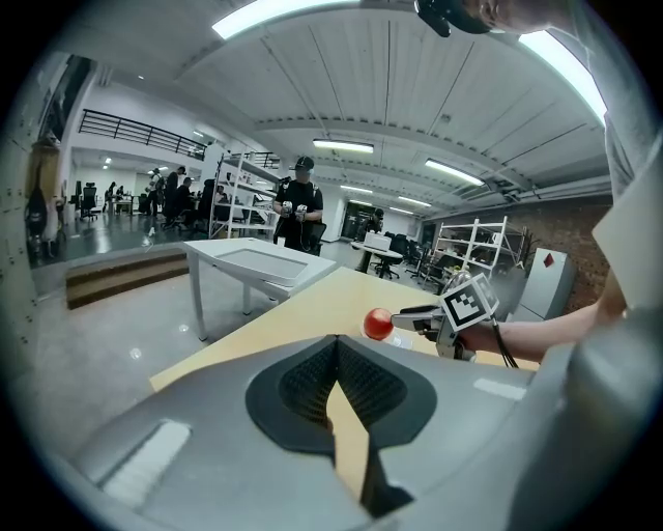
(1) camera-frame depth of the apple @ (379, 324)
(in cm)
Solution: 36 centimetres
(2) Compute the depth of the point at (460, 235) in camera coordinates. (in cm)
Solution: 368 centimetres
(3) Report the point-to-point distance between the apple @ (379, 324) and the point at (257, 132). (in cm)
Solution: 415 centimetres
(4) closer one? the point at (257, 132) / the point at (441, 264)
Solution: The point at (257, 132)
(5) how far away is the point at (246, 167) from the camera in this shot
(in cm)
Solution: 253 centimetres
